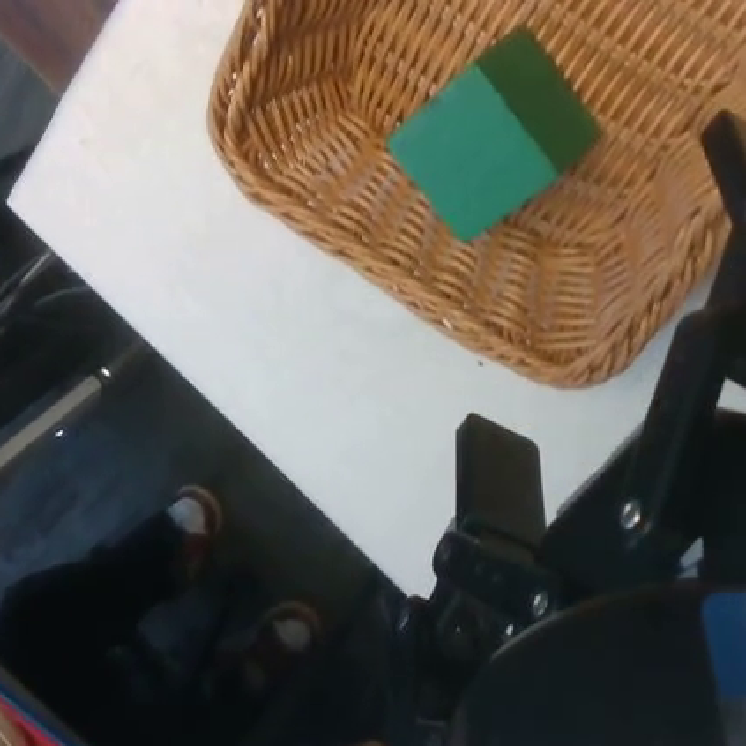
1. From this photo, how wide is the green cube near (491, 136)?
I'd put it at 68 mm.
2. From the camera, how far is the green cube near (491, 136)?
376 mm from the camera.
